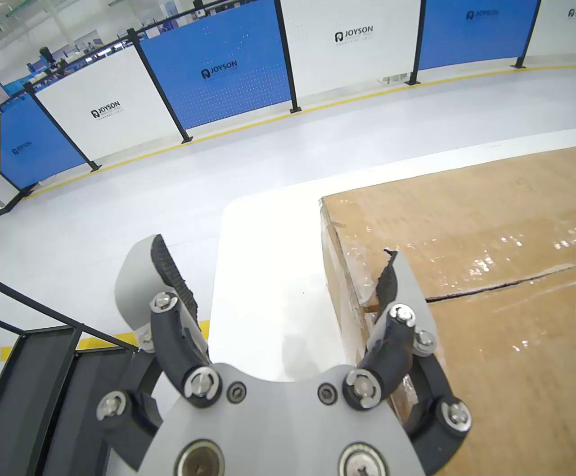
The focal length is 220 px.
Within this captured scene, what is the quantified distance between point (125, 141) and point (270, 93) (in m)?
1.864

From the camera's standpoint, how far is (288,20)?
6.270 ft

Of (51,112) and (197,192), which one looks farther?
(51,112)

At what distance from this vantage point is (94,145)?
2546 millimetres

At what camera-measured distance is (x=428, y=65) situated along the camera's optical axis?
2245mm

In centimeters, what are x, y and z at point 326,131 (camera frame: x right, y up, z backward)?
(44.8, 104.5, -201.4)

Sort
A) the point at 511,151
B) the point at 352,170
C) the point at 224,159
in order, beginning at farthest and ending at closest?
the point at 224,159, the point at 352,170, the point at 511,151

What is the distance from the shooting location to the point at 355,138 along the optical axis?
1.854 metres

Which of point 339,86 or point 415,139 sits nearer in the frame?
point 415,139

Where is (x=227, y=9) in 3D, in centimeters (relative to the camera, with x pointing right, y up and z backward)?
(-47.4, 213.1, -182.3)

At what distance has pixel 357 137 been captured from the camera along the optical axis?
72.65 inches

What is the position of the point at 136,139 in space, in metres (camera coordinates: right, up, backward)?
(-1.764, 1.271, -2.562)

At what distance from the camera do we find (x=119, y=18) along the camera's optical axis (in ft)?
8.270

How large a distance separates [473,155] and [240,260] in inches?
21.35

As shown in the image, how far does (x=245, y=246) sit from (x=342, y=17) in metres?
2.729

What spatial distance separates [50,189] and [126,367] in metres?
3.070

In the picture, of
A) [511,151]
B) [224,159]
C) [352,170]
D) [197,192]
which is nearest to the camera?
[511,151]

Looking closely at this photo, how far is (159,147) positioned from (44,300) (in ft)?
6.621

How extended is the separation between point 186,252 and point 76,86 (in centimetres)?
244.6

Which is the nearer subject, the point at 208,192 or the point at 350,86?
the point at 208,192

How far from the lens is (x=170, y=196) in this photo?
1864 millimetres

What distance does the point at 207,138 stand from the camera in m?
2.494

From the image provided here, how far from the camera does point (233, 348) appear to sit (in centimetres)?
28.7
